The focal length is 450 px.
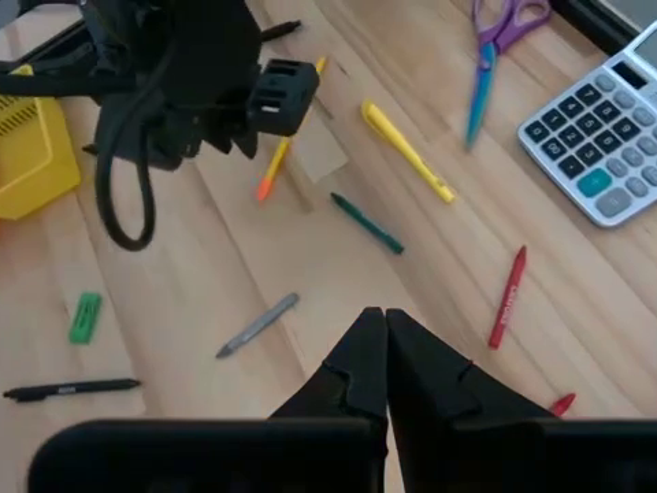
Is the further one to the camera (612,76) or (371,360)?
(612,76)

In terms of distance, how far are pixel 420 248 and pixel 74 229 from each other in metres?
0.371

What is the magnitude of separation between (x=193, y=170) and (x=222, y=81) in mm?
250

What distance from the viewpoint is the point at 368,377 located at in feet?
0.228

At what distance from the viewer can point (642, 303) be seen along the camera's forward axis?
1.061 ft

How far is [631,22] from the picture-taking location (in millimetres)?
385

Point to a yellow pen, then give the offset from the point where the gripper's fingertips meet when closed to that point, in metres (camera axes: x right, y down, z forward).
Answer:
[407, 155], offset (0.059, -0.104, 0.301)

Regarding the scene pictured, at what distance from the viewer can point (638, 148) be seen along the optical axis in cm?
34.3

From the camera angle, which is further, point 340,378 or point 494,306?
point 494,306

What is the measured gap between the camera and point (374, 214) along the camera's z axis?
40.4 cm

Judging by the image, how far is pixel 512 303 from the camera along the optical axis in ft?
1.141

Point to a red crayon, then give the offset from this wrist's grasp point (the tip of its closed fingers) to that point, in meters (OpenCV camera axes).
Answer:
[505, 296], offset (0.127, 0.021, 0.239)

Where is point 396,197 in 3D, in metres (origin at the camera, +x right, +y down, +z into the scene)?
(0.062, -0.044, 0.404)

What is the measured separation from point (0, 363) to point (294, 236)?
0.327 meters

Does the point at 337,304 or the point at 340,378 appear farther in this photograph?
the point at 337,304

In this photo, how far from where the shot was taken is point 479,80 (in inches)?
16.33

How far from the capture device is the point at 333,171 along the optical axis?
43.0cm

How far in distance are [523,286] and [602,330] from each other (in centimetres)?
6.5

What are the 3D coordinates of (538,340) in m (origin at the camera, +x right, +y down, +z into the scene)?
(0.162, 0.072, 0.334)
